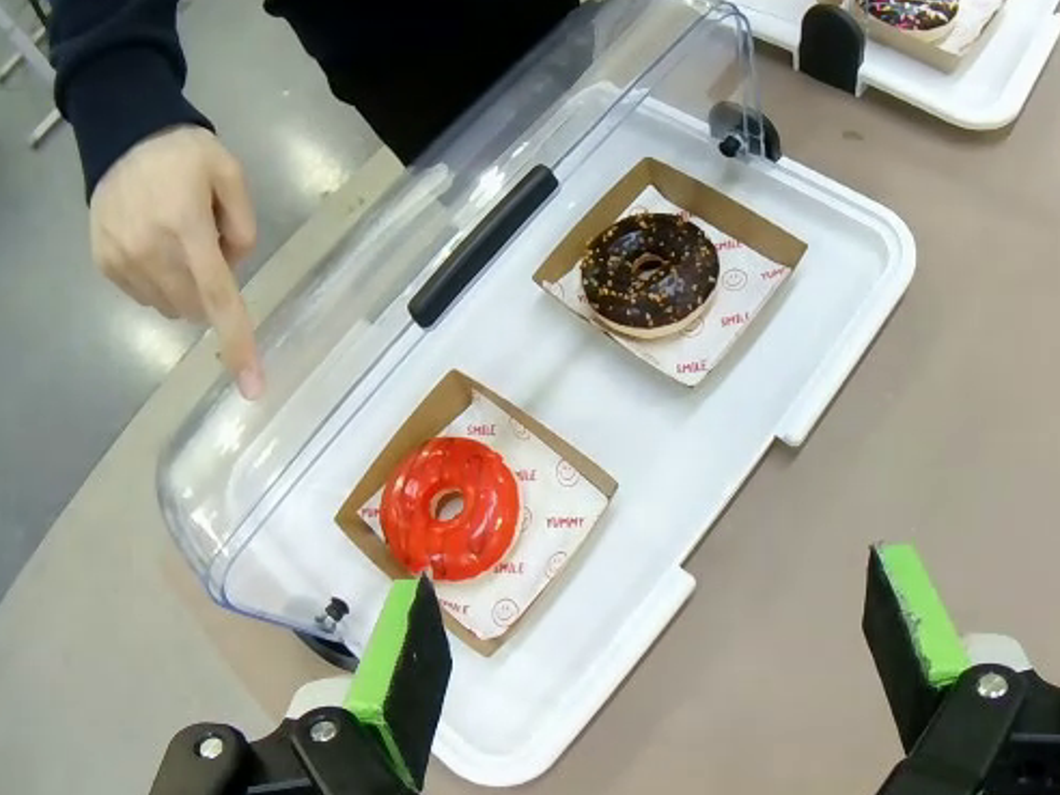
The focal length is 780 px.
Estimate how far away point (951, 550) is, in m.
0.44
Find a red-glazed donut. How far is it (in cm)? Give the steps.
Location: (459, 546)
Edge pixels: (451, 438), (451, 580)
Size in the image = 580 - 438 = 142 px
Real size ≈ 8.9 cm
Distance = focal length * real size / size in the image = 780 * 8.9 / 142 = 48.9 cm
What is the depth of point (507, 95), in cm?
42.6
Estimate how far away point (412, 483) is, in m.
0.47
